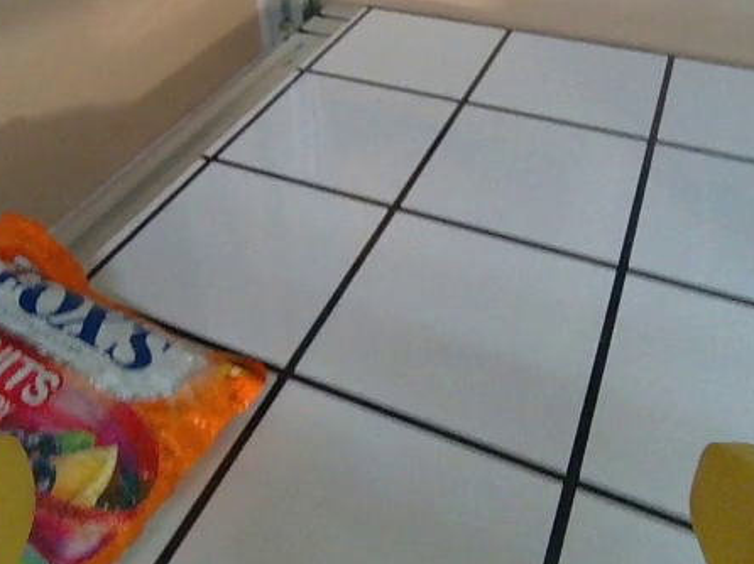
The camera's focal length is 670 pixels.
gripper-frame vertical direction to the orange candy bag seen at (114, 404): down
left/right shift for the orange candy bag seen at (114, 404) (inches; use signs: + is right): -2.7
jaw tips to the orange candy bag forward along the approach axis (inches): 3.1
